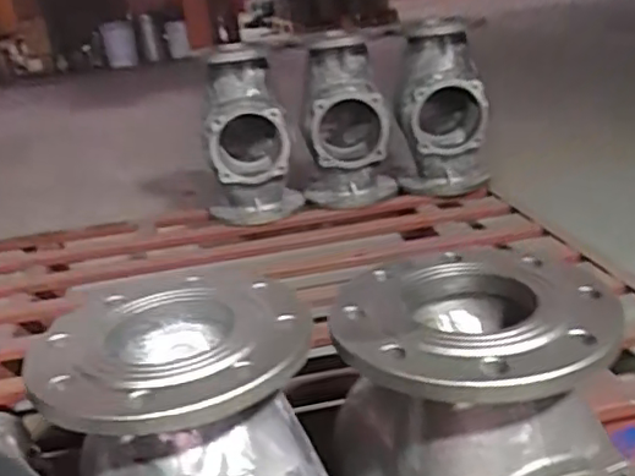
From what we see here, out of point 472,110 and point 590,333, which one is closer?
point 590,333

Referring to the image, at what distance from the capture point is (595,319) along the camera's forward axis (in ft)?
1.587

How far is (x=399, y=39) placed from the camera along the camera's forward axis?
1448 mm

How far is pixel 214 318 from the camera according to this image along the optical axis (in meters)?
0.585

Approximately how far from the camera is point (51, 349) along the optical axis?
0.523 m

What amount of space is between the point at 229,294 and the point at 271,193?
3.288 feet

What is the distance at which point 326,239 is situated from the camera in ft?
5.123

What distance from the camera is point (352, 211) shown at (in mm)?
1590

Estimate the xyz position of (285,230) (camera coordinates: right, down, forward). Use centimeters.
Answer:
(-7.1, -1.6, 153.4)

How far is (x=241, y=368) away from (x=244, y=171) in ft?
3.922

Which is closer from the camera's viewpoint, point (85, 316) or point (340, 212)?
point (85, 316)

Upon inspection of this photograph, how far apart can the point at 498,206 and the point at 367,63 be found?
1.356ft

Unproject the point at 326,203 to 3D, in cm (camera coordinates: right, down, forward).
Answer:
(2.0, -7.9, 159.2)

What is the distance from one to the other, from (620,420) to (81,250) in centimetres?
126.0

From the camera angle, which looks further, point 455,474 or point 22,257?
point 22,257

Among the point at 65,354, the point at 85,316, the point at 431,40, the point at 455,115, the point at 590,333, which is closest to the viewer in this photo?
the point at 590,333

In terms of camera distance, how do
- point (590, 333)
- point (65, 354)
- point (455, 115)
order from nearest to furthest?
point (590, 333), point (65, 354), point (455, 115)

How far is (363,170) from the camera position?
1.552 meters

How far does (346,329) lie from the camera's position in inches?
20.08

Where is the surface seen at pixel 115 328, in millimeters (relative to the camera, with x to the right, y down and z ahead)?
(-168, 75, 575)

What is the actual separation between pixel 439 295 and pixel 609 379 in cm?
32.7

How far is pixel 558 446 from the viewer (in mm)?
494

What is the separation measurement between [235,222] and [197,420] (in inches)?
44.73
